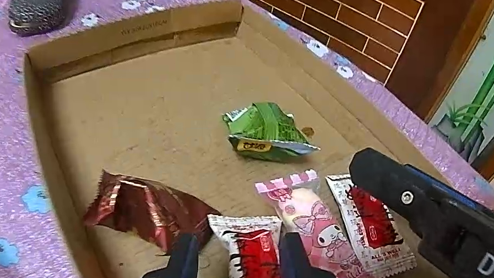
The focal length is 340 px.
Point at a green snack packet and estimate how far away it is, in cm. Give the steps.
Location: (264, 132)
Endpoints: (232, 145), (295, 124)
Size in pixels = √((295 − 232)² + (145 − 124)²) = 66 px
Actual size ≈ 4.1 cm
Depth = focal length × actual size ÷ size in pixels = 340 × 4.1 ÷ 66 = 21.1 cm
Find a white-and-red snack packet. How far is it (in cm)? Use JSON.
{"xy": [377, 241], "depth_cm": 18.5}
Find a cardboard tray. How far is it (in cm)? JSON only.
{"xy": [135, 95], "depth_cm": 24.6}
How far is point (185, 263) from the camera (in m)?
0.097
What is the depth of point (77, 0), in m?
0.329
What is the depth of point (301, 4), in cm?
88.2
